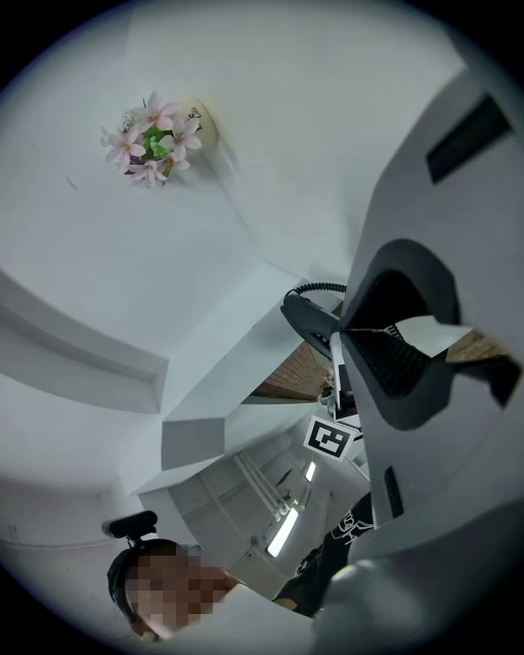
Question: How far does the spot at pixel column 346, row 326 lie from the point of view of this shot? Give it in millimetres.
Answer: 99 mm

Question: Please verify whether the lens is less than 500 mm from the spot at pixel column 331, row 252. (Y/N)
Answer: Y

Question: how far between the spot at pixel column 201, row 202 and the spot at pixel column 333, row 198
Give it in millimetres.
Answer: 354 mm

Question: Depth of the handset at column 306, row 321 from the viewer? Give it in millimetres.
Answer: 224 mm

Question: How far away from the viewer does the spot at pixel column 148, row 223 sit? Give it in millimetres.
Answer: 297 mm

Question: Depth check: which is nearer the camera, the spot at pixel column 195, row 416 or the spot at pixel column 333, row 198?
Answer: The spot at pixel column 333, row 198

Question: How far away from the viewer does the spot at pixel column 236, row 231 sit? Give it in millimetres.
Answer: 454 mm

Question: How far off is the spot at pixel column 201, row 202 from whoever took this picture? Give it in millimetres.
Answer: 339 mm

